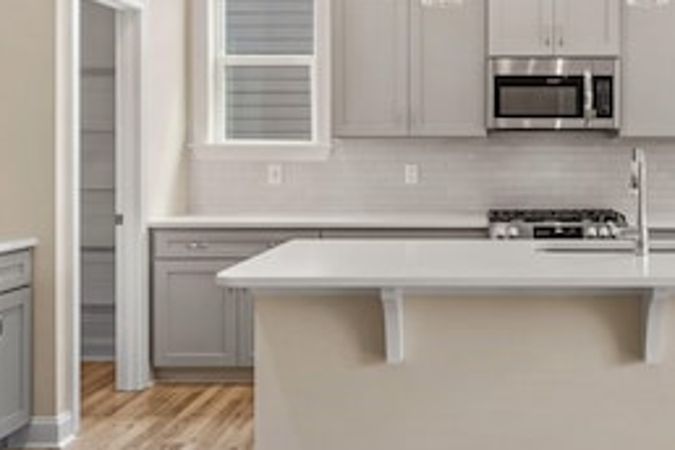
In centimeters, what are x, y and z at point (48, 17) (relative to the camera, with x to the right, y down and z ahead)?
(-120, -89, 431)

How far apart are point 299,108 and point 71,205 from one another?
75.7 inches

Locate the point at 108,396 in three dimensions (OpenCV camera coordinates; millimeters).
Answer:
(-1169, 890, 5391)

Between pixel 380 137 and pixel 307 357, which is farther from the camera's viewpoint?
pixel 380 137

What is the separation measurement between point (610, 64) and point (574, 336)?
2.52 meters

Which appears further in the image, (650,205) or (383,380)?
(650,205)

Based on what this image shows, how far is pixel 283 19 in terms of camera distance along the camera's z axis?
605cm

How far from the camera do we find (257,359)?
11.1ft

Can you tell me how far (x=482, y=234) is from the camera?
207 inches

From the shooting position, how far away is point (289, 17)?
604cm

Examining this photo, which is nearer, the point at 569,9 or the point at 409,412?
the point at 409,412

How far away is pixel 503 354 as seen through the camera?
3.23 meters

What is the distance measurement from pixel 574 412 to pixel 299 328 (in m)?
0.96

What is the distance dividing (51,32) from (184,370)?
206 centimetres

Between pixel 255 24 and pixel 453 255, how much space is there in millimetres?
3292

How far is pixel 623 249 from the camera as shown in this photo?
3.37m

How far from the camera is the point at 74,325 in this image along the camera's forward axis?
456 cm

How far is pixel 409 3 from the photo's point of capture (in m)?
5.44

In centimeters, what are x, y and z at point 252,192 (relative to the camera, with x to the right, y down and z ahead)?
(-49, -20, 603)

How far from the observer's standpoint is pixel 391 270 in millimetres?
2978

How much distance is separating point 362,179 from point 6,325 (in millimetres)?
2351
